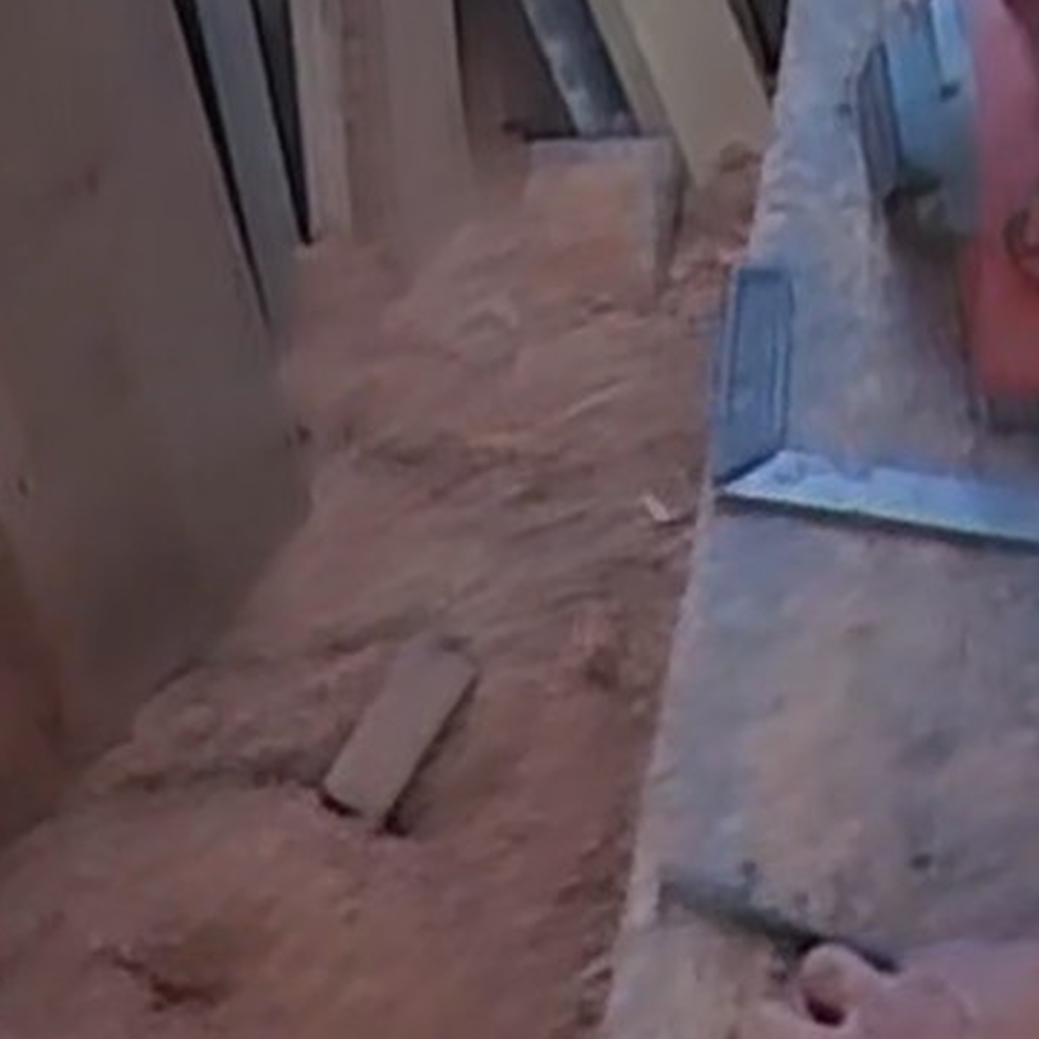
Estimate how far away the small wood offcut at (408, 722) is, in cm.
116.0
